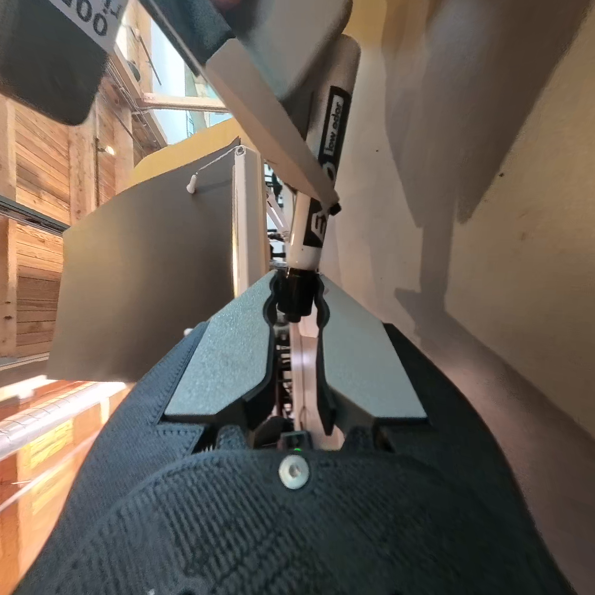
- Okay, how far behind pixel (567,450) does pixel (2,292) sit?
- Approx. 229.3 centimetres.
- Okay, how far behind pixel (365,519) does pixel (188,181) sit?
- Approx. 29.0 centimetres.
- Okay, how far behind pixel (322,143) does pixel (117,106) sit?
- Approx. 462.5 centimetres.
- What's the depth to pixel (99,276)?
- Approx. 40.2 centimetres.
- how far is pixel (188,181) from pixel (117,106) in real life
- Approx. 647.3 centimetres.
